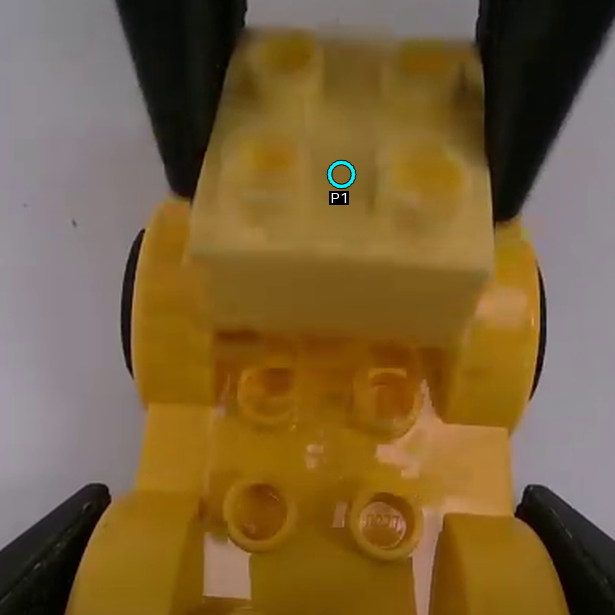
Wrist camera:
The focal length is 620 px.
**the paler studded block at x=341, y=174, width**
about 3.3 centimeters

